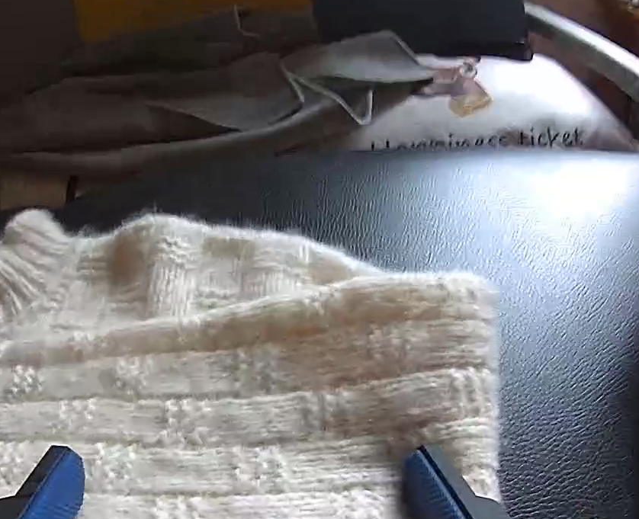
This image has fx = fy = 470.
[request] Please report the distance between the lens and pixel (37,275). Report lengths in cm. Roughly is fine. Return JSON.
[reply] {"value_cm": 18}
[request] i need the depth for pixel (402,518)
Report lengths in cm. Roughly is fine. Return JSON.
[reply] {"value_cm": 10}
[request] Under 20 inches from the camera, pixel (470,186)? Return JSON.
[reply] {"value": true}
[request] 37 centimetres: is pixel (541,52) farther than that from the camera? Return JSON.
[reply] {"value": true}
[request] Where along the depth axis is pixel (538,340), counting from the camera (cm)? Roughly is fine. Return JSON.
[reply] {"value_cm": 16}
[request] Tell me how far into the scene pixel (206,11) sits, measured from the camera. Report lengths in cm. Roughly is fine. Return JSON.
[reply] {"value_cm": 64}
